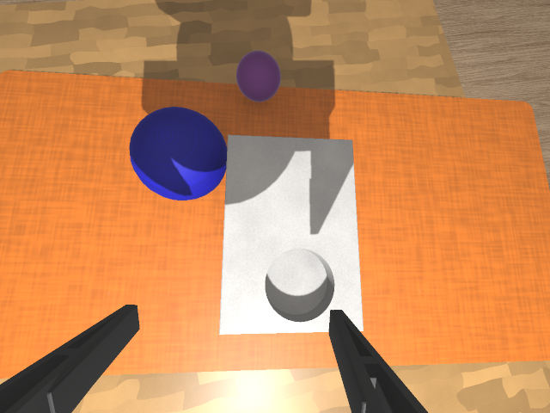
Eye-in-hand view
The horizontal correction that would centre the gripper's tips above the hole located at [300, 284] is 3.1 cm.
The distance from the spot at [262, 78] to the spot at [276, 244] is 14.1 cm.
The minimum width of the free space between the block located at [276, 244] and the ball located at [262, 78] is 6.5 cm.
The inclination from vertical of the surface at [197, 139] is 55 deg.
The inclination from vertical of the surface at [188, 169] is 47 deg.
